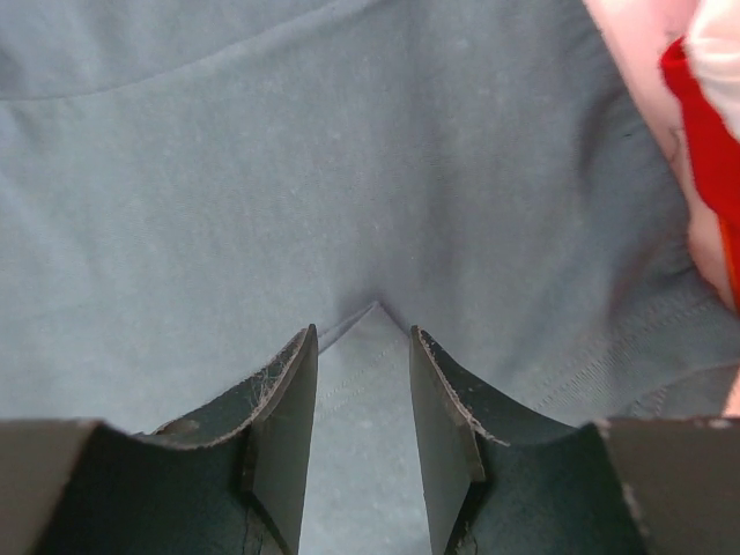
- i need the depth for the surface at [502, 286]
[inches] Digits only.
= 6.5
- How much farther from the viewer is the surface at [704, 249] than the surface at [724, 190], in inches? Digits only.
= 1.0
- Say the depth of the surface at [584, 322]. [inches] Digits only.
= 6.4
